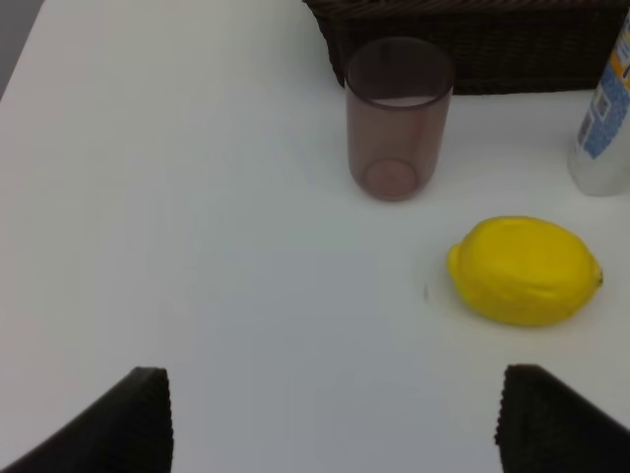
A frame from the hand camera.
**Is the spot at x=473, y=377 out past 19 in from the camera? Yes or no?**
no

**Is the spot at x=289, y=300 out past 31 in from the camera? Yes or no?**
no

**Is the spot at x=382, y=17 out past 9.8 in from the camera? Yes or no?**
yes

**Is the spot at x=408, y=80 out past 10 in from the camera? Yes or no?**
yes

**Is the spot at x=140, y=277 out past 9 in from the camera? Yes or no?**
yes

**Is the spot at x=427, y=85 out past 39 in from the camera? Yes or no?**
no

